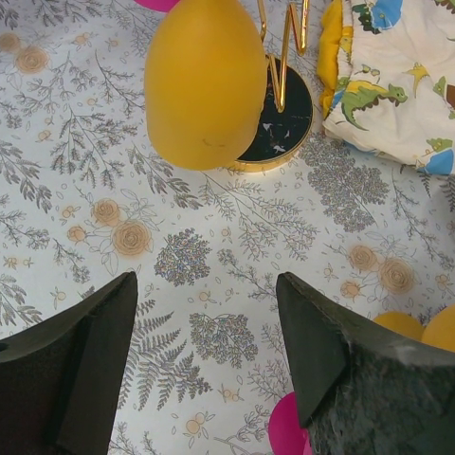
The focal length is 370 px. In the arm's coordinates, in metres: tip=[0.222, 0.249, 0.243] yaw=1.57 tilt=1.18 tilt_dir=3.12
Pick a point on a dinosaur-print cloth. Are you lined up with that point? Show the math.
Dinosaur-print cloth: pixel (409, 89)
Where the gripper would land, going straight down: (197, 321)
Offset right in the image ≈ 0.232 m
Offset up in the image ≈ 0.249 m
Image right, in the arm's axes = (cos(yaw), sin(yaw)) = (cos(1.57), sin(1.57)) = (0.001, 1.000)
Image up, in the arm's axes = (-sin(yaw), cos(yaw)) = (-1.000, 0.001)
Move = offset right · image right + offset up · image up = 0.232 · (0.001, 1.000) + 0.249 · (-1.000, 0.001) = (-0.249, 0.232) m
Goal = tip + move = (0.222, 0.249) + (-0.249, 0.232) = (-0.027, 0.481) m
Length of the move = √((-0.249)² + 0.232²) = 0.340 m
Lined up (within 0.02 m)? 0.340 ≥ 0.02, so no
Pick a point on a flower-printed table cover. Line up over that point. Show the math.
Flower-printed table cover: pixel (40, 193)
Where the gripper would land, going straight down: (197, 321)
Offset right in the image ≈ -0.172 m
Offset up in the image ≈ 0.132 m
Image right, in the arm's axes = (cos(yaw), sin(yaw)) = (cos(1.57), sin(1.57)) = (0.001, 1.000)
Image up, in the arm's axes = (-sin(yaw), cos(yaw)) = (-1.000, 0.001)
Move = offset right · image right + offset up · image up = -0.172 · (0.001, 1.000) + 0.132 · (-1.000, 0.001) = (-0.132, -0.172) m
Goal = tip + move = (0.222, 0.249) + (-0.132, -0.172) = (0.090, 0.077) m
Length of the move = √((-0.132)² + (-0.172)²) = 0.217 m
Lined up already (within 0.02 m)? 0.217 ≥ 0.02, so no
